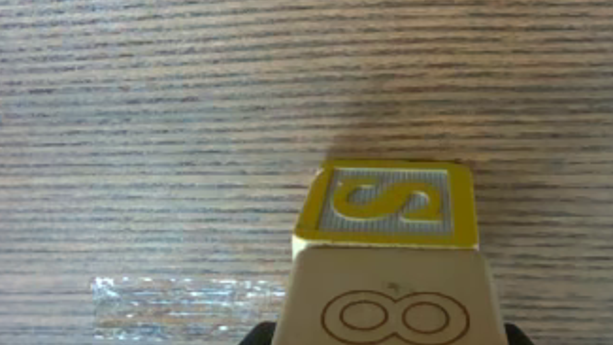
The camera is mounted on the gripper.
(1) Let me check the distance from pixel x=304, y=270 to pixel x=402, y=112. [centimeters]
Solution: 4.1cm
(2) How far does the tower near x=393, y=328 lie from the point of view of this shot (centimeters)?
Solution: 8.0cm
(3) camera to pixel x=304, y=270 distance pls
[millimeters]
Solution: 91mm
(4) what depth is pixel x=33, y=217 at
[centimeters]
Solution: 14.6cm
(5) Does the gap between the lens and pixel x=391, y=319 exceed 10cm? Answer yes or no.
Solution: no
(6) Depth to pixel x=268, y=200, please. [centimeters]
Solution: 13.2cm
